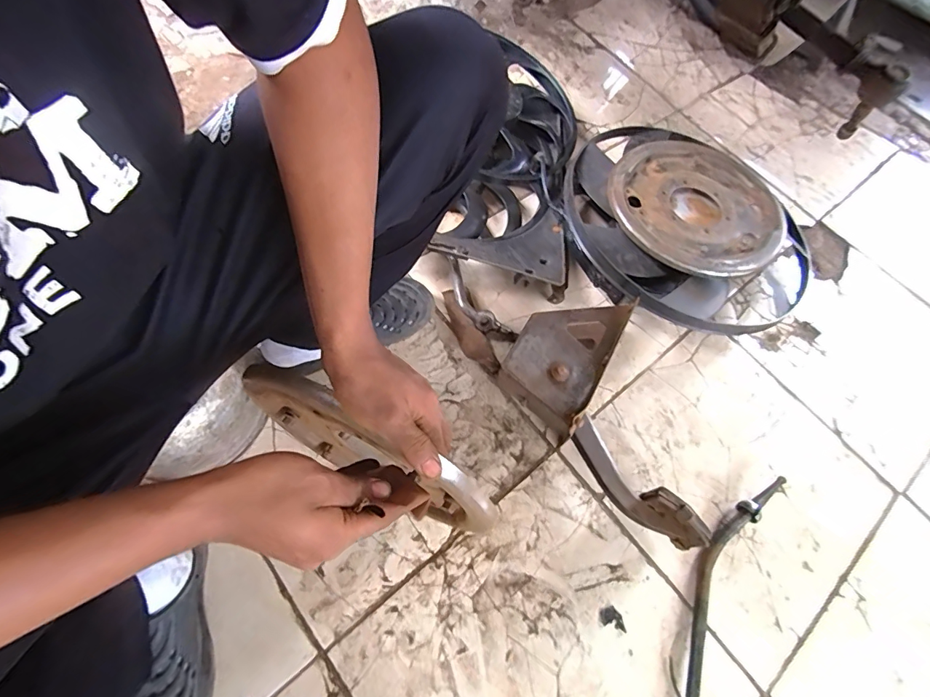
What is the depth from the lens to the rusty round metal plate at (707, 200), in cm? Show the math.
Edges: (611, 210), (784, 210)
True span across the line of sight ≈ 30.2 cm
Span in the image = 784 - 611 = 173 px
Focal length ≈ 440 px
Distance = focal length · true span / span in the image = 440 · 30.2 / 173 = 76.8 cm
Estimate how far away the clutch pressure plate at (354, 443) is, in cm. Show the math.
Edges: (242, 375), (494, 524)
True span across the line of sight ≈ 32.7 cm
Span in the image = √((494 - 242)² + (524 - 375)²) = 293 px
Distance = focal length · true span / span in the image = 440 · 32.7 / 293 = 49.1 cm
